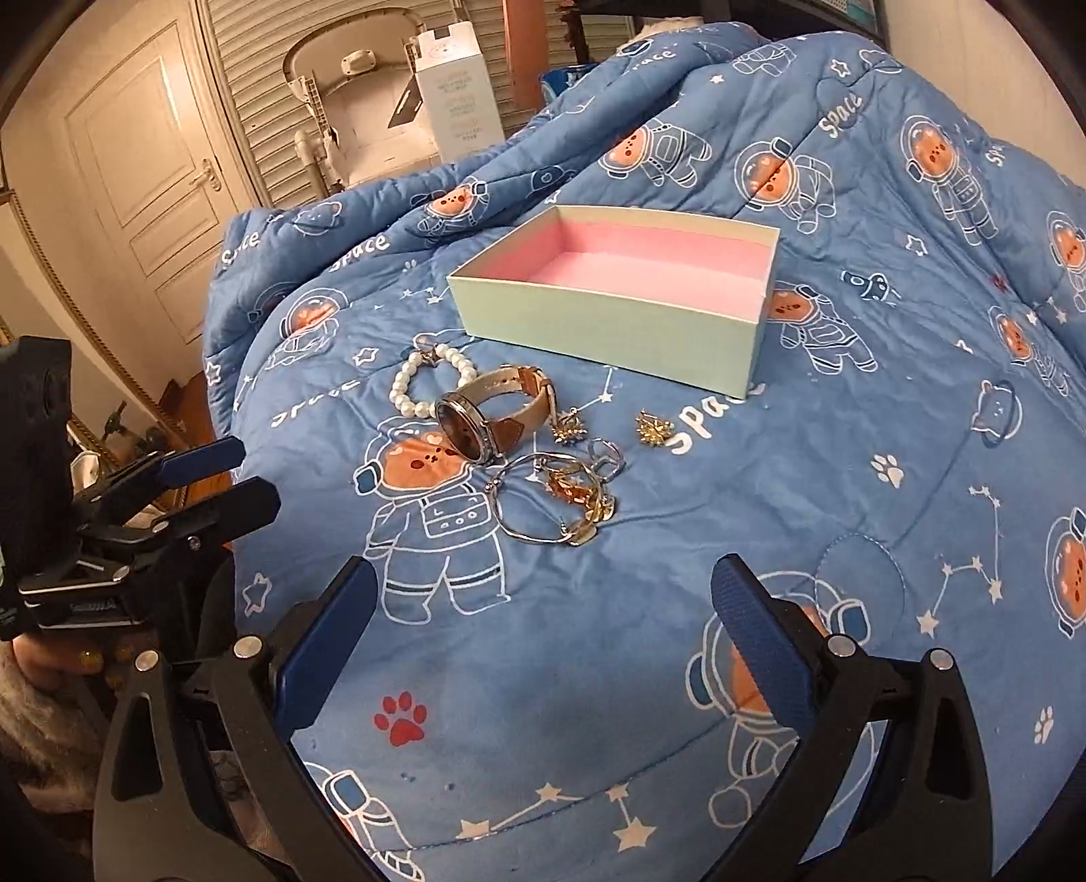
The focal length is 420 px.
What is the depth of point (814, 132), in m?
0.251
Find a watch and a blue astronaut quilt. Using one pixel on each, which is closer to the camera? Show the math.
Watch: pixel (480, 439), depth ~ 19.9 cm
Blue astronaut quilt: pixel (537, 712), depth ~ 12.4 cm
Depths: 12.4 < 19.9
Closer to the camera: blue astronaut quilt
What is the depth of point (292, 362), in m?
0.306
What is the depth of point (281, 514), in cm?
20.1
